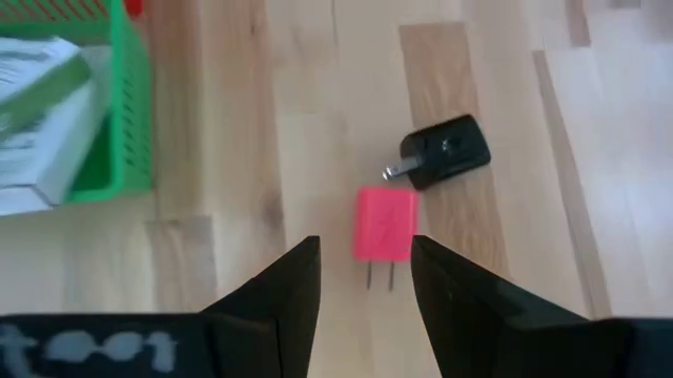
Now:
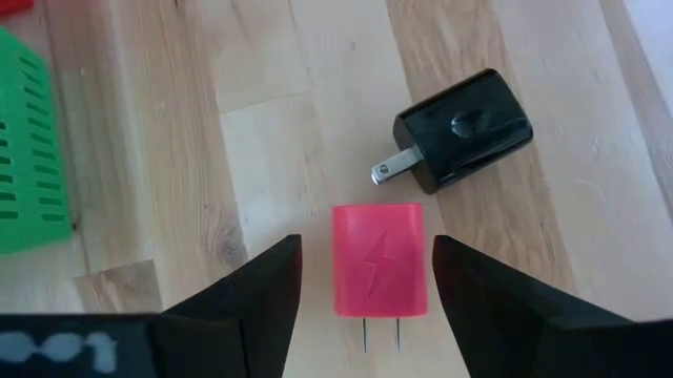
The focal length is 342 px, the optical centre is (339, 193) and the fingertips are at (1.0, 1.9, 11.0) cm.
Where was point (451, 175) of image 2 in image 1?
[438, 178]
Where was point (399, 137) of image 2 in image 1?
[404, 149]
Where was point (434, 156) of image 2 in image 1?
[429, 164]
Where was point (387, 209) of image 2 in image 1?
[395, 194]
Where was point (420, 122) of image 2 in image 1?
[421, 141]
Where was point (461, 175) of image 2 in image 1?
[441, 181]
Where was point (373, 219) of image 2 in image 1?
[385, 199]
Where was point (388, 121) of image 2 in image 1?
[397, 137]
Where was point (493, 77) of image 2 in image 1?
[470, 119]
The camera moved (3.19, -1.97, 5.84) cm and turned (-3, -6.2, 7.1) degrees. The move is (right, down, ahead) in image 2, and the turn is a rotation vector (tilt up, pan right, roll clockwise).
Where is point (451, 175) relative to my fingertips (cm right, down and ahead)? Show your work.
Same point in image 1: (438, 178)
Lens distortion: small
Without the rotation = (438, 178) rotated by (3, 6.2, -7.1) degrees = (476, 144)
Disparity in y = 144 - 175 = -31 px
Pixels from centre = 144 - 193 = -49 px
Depth = (focal length * move down - pixels from centre * move ahead) / disparity = (342 * (-1.97) - (-49) * 5.84) / (-31) = (-673.74 - (-286.16)) / (-31) = -387.58 / (-31) = 12.5 cm
Right of the camera = (x - centre x) * depth / focal length = (451 - 339) * 12.5 / 342 = 4.1 cm
Down from the camera = (y - centre y) * depth / focal length = (175 - 193) * 12.5 / 342 = -0.7 cm
From the fingertips = (right, down, depth) - fingertips = (4.1, -0.7, 12.5) - (1.0, 1.9, 11.0) = (3.1, -2.6, 1.5) cm
If I closed now, would that point be between the fingertips? no
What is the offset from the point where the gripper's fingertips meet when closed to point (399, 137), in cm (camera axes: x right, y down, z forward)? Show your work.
Same point in image 1: (404, 149)
Lens distortion: small
Without the rotation = (404, 149) rotated by (3, 6.2, -7.1) degrees = (437, 119)
Disparity in x = 437 - 399 = 38 px
Pixels from centre = 437 - 339 = 98 px
Depth = (focal length * move right - pixels from centre * move ahead) / disparity = (342 * 3.19 - 98 * 5.84) / 38 = (1090.98 - 572.32) / 38 = 518.66 / 38 = 13.6 cm
Right of the camera = (x - centre x) * depth / focal length = (399 - 339) * 13.6 / 342 = 2.4 cm
Down from the camera = (y - centre y) * depth / focal length = (137 - 193) * 13.6 / 342 = -2.2 cm
From the fingertips = (right, down, depth) - fingertips = (2.4, -2.2, 13.6) - (1.0, 1.9, 11.0) = (1.4, -4.1, 2.6) cm
If I closed now, would that point be between the fingertips? no
